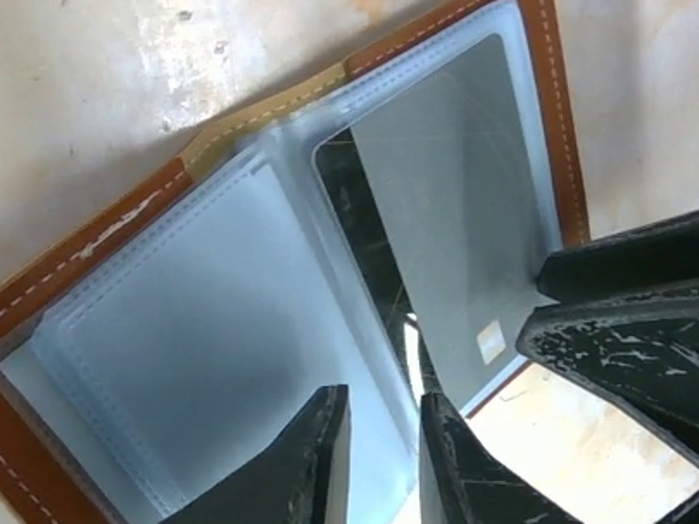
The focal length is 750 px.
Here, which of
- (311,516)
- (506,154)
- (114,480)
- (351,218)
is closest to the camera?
(311,516)

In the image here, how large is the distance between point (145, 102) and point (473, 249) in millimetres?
84

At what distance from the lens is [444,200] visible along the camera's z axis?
0.567 feet

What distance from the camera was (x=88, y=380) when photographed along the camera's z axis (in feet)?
0.426

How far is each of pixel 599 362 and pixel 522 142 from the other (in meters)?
0.057

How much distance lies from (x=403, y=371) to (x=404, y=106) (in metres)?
0.061

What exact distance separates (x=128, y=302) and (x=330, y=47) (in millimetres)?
68

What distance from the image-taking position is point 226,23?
0.146 m

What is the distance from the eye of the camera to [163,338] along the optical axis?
0.450 ft

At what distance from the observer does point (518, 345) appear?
18.1 centimetres

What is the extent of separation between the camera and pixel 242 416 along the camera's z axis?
15.1cm

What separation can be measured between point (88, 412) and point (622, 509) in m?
0.209

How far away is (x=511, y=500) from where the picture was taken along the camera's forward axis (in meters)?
0.086

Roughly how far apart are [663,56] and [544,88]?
0.055 meters

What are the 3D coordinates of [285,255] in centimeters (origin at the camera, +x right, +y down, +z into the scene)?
(-1.3, -0.1, 15.0)

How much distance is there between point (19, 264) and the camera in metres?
0.135

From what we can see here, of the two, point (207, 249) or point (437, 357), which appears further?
point (437, 357)

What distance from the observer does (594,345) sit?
0.559ft

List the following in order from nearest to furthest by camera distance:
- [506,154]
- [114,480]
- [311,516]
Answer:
1. [311,516]
2. [114,480]
3. [506,154]

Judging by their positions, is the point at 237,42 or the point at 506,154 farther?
the point at 506,154

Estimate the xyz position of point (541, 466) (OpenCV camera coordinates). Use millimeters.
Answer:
(61, 65, 232)

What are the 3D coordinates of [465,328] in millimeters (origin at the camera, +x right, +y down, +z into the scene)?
(29, 17, 187)

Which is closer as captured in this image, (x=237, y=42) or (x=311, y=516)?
(x=311, y=516)
